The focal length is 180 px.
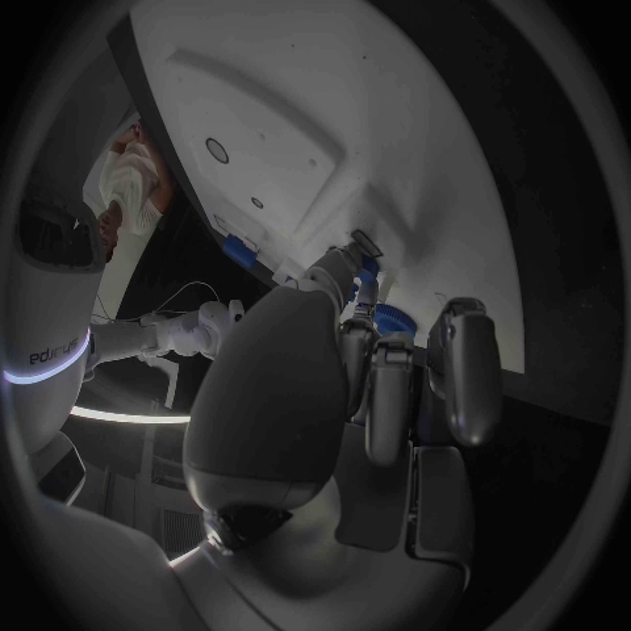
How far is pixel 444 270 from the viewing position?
0.099m

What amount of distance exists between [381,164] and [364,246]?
0.169 feet

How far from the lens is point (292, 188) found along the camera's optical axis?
104mm

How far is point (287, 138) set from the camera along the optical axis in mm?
71

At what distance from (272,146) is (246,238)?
14.0 centimetres

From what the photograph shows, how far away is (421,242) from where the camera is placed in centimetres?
9.5

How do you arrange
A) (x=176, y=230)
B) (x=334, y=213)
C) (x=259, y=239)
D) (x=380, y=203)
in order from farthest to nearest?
(x=176, y=230), (x=259, y=239), (x=334, y=213), (x=380, y=203)

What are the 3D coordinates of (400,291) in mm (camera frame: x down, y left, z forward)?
(-20, -77, 157)

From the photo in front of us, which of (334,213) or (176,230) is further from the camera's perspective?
(176,230)

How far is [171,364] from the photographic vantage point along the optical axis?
3.806 ft

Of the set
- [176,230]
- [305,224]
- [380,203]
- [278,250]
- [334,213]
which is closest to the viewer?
[380,203]

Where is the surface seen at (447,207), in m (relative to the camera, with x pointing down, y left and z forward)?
(-0.042, -0.062, 0.065)

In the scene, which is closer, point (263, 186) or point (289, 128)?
point (289, 128)

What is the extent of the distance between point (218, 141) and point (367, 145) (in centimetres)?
9.9

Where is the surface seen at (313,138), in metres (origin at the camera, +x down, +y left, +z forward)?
(-0.068, 0.002, 0.068)

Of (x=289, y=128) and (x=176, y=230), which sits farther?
(x=176, y=230)

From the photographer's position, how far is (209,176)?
0.135 m

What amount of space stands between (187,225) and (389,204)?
145.8 centimetres

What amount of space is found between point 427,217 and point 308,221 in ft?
0.321

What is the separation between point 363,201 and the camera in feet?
0.276

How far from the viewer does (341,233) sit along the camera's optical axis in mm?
120

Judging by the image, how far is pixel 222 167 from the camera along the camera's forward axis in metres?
0.114

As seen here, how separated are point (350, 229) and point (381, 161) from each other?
0.147 feet
